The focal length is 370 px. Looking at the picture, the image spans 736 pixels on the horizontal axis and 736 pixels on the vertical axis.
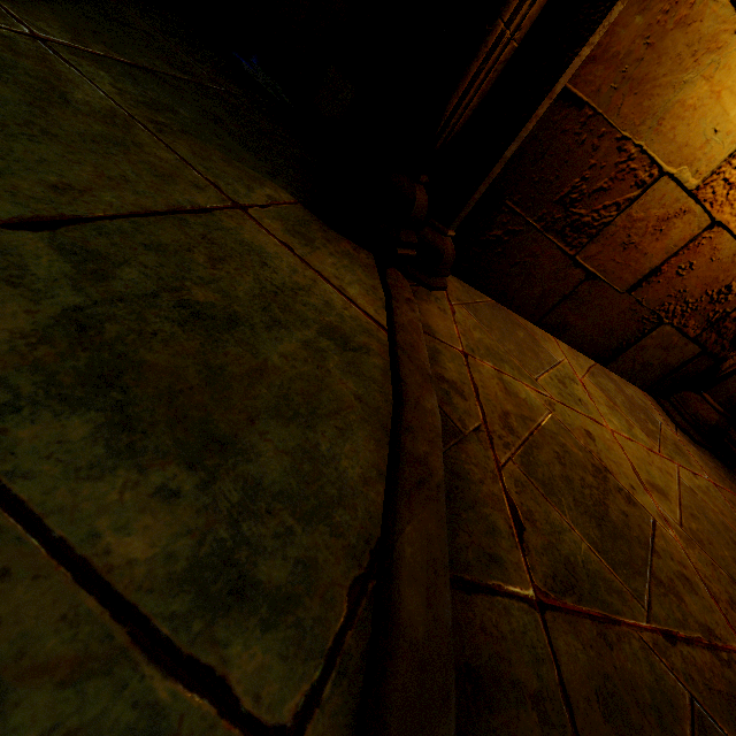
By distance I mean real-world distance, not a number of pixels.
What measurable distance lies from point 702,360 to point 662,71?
2292 millimetres

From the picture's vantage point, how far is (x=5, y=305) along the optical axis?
72 centimetres

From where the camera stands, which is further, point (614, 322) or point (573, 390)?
point (614, 322)

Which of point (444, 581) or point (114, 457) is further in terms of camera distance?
point (444, 581)

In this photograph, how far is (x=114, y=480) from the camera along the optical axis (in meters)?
0.62

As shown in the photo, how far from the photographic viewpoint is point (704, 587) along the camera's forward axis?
1.57m

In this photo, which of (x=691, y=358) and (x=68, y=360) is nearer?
(x=68, y=360)

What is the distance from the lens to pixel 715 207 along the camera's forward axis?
227 centimetres

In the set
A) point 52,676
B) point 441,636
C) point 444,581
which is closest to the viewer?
point 52,676

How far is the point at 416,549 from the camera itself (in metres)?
0.81

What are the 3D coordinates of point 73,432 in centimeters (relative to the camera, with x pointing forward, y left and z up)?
(64, 51, -11)

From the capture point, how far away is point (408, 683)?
62 cm

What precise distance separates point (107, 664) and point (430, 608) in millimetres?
537

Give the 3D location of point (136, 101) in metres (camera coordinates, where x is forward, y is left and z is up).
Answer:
(1.62, 1.02, 1.17)

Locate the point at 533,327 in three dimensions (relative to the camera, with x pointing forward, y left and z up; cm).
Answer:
(280, -126, 31)

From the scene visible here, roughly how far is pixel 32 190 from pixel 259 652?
1.21 m

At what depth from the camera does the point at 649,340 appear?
2.95 m

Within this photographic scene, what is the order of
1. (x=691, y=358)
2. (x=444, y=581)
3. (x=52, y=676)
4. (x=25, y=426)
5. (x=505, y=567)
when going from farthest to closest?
1. (x=691, y=358)
2. (x=505, y=567)
3. (x=444, y=581)
4. (x=25, y=426)
5. (x=52, y=676)

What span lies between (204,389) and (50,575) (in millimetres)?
409

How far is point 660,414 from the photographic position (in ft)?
10.1

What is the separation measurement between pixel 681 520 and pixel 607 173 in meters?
1.95

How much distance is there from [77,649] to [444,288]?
2163 mm

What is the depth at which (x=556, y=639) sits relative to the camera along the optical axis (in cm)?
97
